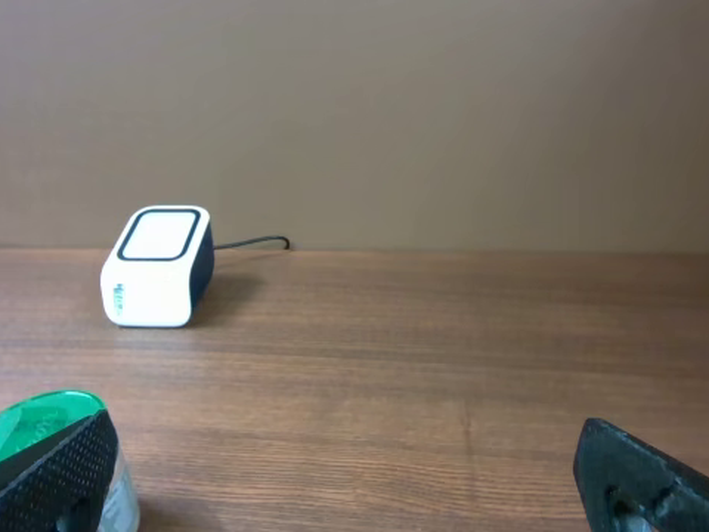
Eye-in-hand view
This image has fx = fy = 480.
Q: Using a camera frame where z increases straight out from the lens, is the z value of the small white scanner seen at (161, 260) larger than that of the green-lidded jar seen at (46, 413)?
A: yes
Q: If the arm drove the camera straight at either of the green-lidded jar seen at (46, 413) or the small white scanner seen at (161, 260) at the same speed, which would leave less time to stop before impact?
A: the green-lidded jar
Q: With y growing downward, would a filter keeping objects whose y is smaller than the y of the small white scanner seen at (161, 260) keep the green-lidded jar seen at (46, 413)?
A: no
